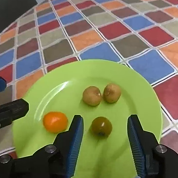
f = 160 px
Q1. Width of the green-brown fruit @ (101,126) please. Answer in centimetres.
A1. 2.7 centimetres.

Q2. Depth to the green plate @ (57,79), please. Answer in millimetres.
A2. 266 millimetres.

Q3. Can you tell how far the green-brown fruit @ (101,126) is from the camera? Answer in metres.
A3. 0.187 metres.

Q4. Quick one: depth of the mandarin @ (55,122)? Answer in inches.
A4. 7.7 inches.

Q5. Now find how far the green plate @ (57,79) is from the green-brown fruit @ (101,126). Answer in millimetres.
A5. 124 millimetres.

